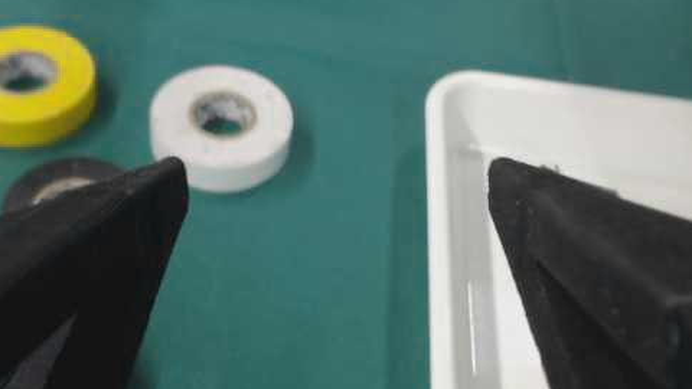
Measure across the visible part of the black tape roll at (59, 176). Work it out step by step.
Real span ≈ 4.8 cm
Opposite edges: (5, 195), (105, 161)
Apparent span = √((105 - 5)² + (195 - 161)²) = 106 px
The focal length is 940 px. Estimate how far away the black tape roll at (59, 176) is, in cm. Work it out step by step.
Depth = focal length · real span / apparent span = 940 · 4.8 / 106 = 42.6 cm
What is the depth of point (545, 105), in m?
0.509
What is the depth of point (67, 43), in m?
0.510
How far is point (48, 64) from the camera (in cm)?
50.2
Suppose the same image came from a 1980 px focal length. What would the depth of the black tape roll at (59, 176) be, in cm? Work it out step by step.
Depth = focal length · real span / apparent span = 1980 · 4.8 / 106 = 89.7 cm
